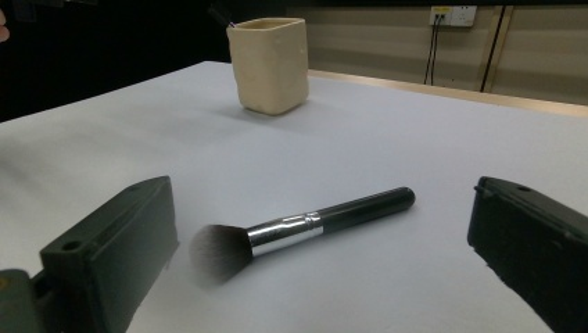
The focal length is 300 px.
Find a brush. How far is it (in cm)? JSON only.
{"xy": [225, 246], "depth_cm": 18.4}
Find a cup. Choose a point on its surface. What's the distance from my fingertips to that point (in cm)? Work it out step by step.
Where the fingertips would meet: pixel (317, 189), depth ≈ 11.2 cm
Cup: pixel (266, 39), depth ≈ 34.3 cm
Ahead = object depth − fingertip depth = 34.3 − 11.2 = 23.1 cm
Right of the fingertips ≈ -3.9 cm
Down from the fingertips ≈ -15.4 cm
Distance = √(ahead² + right² + down²) = √(23.1² + (-3.9)² + (-15.4)²) = 28.0 cm
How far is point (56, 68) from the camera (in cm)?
67.8
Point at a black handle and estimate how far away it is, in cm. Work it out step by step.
Location: (359, 211)
Opposite edges: (364, 197), (370, 219)
Span in the image = √((370 − 364)² + (219 − 197)²) = 23 px
Physical span ≈ 1.7 cm
Depth = focal length × physical span ÷ span in the image = 300 × 1.7 ÷ 23 = 22.2 cm
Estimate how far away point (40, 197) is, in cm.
28.2
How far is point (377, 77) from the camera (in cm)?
155.3
